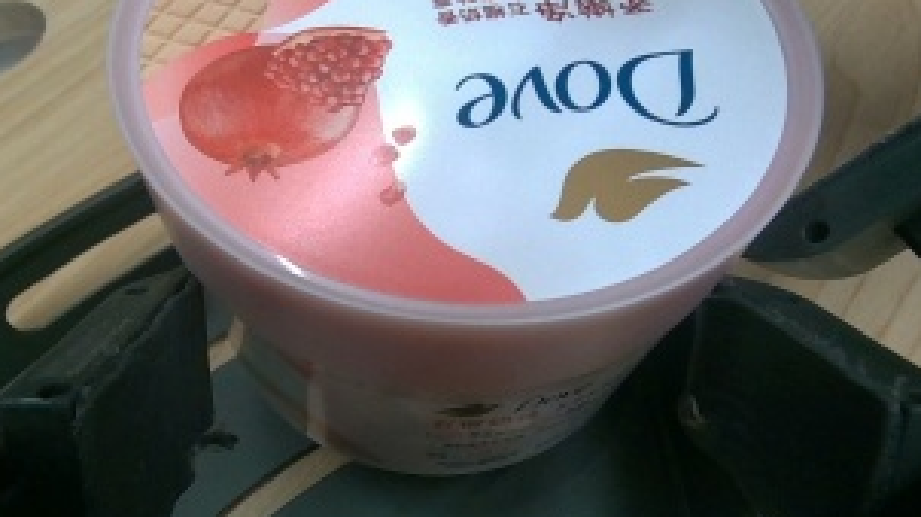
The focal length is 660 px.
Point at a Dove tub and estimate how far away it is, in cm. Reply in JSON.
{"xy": [472, 123], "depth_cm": 7.4}
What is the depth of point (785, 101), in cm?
7.5
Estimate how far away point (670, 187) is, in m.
0.07
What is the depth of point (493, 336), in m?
0.06
